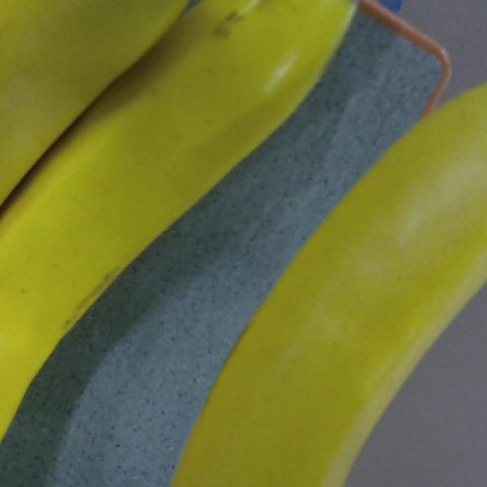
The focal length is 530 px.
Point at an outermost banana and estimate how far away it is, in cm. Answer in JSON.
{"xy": [412, 242], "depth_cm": 8.9}
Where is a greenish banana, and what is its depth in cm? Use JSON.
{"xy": [236, 65], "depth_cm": 12.7}
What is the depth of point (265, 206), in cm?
17.2
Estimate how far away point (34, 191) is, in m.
0.136
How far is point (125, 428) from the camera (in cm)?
18.2
